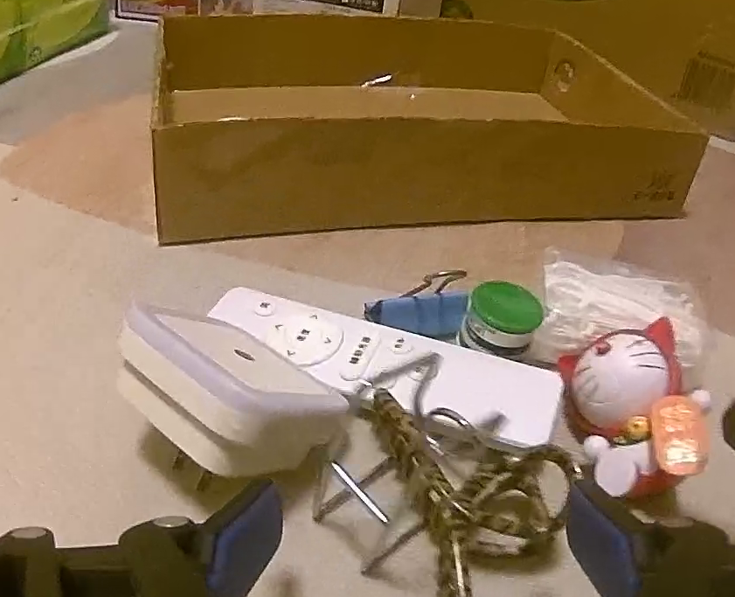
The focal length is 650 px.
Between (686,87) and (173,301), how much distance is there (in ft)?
1.73

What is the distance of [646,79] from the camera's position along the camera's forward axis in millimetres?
573

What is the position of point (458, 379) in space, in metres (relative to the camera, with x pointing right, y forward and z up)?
(0.034, 0.244, -0.031)

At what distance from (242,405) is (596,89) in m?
0.43

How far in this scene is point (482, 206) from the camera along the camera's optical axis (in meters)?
0.36

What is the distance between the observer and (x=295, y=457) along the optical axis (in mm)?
206

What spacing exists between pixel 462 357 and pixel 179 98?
0.33 metres

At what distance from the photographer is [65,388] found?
0.788 ft

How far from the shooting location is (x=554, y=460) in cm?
21.8

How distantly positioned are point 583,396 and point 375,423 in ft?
0.26

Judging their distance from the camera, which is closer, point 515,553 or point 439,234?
point 515,553

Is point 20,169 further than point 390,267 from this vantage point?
Yes

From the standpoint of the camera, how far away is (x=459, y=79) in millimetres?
540

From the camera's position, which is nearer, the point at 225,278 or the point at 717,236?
the point at 225,278

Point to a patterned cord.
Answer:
(454, 523)

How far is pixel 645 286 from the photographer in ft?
0.96

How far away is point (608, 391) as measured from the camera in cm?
22.8

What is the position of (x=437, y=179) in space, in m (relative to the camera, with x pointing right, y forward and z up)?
(0.036, 0.341, 0.063)
